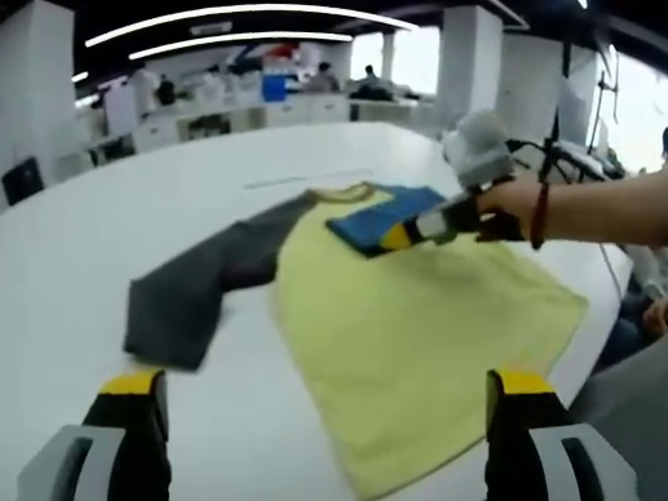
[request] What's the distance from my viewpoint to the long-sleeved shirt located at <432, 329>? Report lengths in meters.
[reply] 0.245 m.
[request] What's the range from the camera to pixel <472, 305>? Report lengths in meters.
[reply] 0.270 m.
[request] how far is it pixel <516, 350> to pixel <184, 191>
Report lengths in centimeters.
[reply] 63.7 cm.
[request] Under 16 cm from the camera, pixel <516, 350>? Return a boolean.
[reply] False
